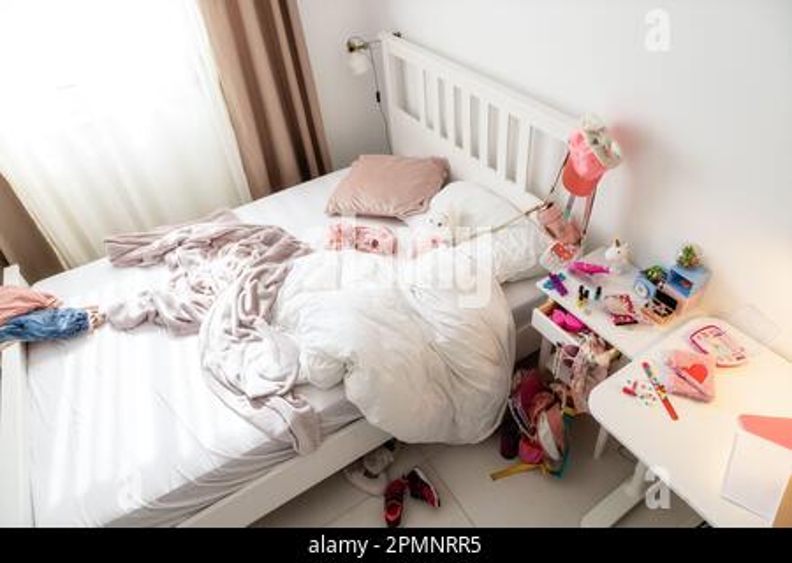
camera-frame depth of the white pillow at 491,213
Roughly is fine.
247 cm

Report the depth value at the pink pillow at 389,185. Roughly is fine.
279 cm

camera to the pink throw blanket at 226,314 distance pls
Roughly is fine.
229 cm

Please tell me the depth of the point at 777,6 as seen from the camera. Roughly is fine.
152 cm

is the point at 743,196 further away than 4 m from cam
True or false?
False

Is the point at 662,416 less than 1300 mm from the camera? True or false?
False

